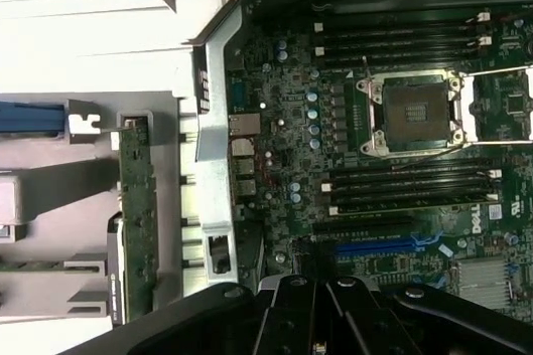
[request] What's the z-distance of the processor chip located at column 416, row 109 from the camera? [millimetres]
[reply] I'd say 350mm.
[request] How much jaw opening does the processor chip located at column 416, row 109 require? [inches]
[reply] roughly 2.3in
